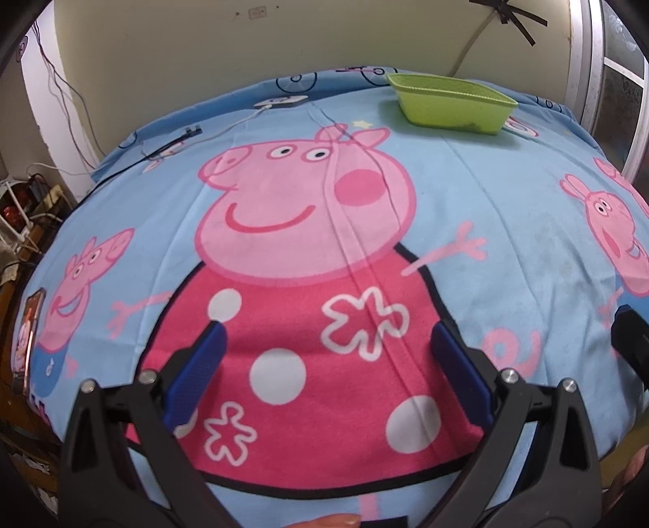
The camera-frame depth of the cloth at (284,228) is 17 centimeters.
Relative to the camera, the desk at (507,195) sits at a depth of 17 centimeters.
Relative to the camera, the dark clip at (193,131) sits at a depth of 37 centimeters.
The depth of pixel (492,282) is 12 centimeters.
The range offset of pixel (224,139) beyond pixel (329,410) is 21 centimeters.
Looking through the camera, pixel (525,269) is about 12 centimeters away.
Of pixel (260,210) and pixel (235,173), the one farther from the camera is pixel (235,173).
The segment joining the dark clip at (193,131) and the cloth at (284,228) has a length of 36 centimeters.
